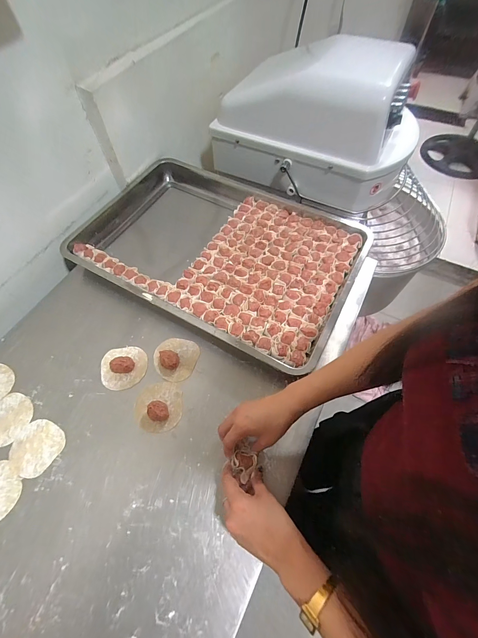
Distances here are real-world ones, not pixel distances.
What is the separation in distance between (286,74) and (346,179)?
0.28 m

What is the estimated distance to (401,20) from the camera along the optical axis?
1.03 meters

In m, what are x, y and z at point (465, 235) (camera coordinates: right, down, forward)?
(1.250, -0.461, 1.561)

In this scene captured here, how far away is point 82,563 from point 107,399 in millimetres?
222

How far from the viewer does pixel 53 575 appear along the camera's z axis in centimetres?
38.2

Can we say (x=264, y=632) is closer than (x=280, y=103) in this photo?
No

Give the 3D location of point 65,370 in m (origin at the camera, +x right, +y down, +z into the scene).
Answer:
(-0.321, 0.096, 0.523)

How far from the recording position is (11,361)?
533 mm

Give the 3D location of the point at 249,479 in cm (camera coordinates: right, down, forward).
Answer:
(1.5, 23.4, 41.3)

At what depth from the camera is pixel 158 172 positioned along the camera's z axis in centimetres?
75.6

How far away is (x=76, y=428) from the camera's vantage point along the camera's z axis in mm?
472

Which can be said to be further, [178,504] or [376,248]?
[376,248]

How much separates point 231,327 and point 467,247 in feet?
5.59

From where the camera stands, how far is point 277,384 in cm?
50.8

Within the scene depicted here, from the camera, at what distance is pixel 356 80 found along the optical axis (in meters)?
0.71

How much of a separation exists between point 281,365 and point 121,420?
0.28 m

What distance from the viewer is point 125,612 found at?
0.36 m

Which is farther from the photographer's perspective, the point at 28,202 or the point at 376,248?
the point at 376,248

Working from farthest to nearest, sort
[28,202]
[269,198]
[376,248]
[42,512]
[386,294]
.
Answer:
[386,294] > [376,248] > [269,198] > [28,202] > [42,512]

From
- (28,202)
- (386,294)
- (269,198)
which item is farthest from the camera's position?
(386,294)

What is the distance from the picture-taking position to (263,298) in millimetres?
560

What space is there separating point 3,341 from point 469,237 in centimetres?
207.1

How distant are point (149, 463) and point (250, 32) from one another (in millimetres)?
1112
